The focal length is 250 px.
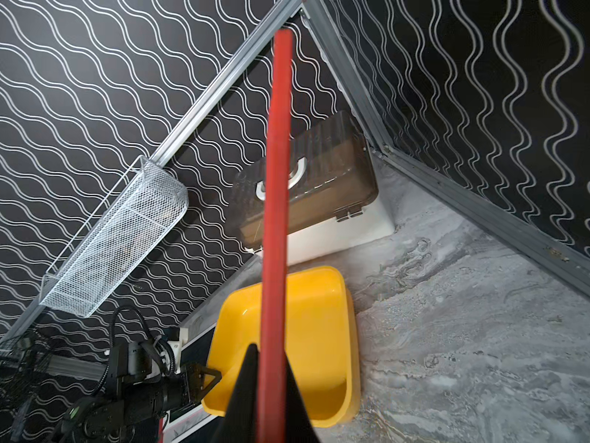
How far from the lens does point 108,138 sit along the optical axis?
498 millimetres

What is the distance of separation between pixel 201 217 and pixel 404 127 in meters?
0.557

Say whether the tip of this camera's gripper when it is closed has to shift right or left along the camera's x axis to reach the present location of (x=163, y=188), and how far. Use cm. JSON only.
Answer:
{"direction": "left", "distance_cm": 26.2}

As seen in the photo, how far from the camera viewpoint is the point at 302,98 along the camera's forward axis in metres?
0.599

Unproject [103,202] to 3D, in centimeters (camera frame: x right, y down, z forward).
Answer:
(-46.5, -4.2, 55.2)

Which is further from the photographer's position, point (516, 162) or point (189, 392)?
point (189, 392)

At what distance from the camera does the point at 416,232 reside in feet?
1.728

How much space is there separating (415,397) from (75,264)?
680 mm

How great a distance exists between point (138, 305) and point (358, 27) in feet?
3.008

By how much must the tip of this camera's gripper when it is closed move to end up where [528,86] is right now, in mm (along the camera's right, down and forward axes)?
(245, -177, 183)

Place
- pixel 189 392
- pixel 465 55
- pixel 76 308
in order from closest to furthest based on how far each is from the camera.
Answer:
pixel 465 55, pixel 189 392, pixel 76 308

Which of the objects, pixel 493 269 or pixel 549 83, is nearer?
pixel 549 83

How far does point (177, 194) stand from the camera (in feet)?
1.681

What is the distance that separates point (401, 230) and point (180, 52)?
0.563m

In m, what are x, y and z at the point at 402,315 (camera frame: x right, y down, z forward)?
(0.187, 0.155, 0.465)

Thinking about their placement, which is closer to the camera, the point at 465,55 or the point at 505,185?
the point at 465,55

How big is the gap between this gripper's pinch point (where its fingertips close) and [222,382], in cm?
55.1

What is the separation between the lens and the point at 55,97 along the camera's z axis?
1.415ft

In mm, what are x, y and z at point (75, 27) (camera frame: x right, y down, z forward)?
(-391, -321, 395)

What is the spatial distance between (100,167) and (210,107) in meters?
0.285

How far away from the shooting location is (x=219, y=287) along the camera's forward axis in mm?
832

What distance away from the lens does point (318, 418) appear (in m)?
0.385

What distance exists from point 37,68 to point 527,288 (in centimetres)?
87.6

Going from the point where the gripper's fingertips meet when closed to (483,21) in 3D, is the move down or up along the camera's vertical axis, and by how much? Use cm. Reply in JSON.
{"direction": "up", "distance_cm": 23.7}

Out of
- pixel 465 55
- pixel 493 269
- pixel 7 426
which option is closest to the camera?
pixel 465 55

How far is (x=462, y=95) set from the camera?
0.360 metres

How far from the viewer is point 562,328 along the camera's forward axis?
1.171ft
